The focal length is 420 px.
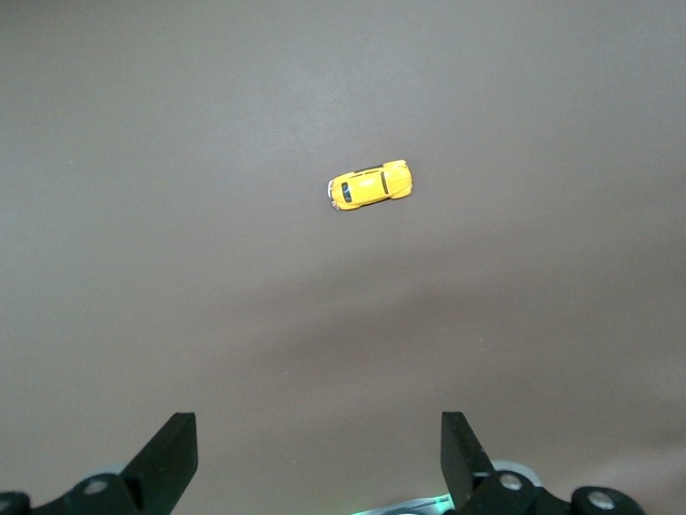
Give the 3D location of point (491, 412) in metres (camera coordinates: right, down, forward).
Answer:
(0.223, 0.230, 0.634)

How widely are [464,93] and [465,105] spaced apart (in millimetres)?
15

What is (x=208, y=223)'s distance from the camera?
56.6 cm

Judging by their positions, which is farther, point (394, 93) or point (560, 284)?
point (560, 284)

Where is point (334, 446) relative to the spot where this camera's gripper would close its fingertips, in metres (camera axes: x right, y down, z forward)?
(-0.007, 0.225, 0.480)

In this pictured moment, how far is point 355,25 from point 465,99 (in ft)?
0.549

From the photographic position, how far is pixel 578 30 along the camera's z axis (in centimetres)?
51.8

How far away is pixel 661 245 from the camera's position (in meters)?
0.579

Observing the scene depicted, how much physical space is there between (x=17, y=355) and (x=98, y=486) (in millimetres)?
659

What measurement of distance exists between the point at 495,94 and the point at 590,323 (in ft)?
1.161

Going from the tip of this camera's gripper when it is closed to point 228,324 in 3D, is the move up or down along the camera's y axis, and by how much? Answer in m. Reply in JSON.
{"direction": "down", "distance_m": 0.028}

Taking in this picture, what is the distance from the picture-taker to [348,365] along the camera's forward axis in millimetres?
614

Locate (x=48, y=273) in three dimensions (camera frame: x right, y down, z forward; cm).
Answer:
(-41.8, 1.5, 57.8)

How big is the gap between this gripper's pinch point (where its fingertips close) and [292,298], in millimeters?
432

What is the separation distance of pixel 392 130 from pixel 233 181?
8.74 inches

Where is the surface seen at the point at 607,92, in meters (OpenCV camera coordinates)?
(0.339, -0.220, 0.534)

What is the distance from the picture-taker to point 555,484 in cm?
66.3

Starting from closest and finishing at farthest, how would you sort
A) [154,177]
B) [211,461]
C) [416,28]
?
[416,28]
[154,177]
[211,461]

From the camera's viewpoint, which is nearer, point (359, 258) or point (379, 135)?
point (379, 135)

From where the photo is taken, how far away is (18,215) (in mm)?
559

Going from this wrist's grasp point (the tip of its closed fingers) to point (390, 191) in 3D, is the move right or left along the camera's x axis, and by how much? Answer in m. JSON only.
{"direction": "right", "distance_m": 0.067}

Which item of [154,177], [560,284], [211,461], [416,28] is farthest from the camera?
[211,461]

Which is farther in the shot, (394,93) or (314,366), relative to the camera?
(314,366)

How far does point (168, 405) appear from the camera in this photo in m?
0.625

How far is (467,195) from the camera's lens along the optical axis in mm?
563

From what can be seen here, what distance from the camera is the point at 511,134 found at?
1.789 ft

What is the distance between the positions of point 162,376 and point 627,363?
27.40 inches
